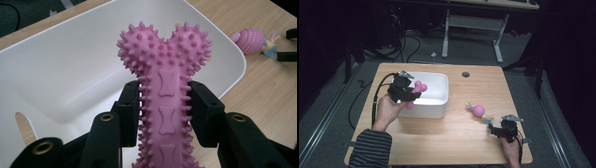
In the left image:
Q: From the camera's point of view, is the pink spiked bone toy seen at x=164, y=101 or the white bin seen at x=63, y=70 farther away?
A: the white bin
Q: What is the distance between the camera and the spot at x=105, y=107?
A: roughly 286 mm
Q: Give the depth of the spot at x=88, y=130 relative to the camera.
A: roughly 268 mm
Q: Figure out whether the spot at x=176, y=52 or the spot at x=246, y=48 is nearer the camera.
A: the spot at x=176, y=52
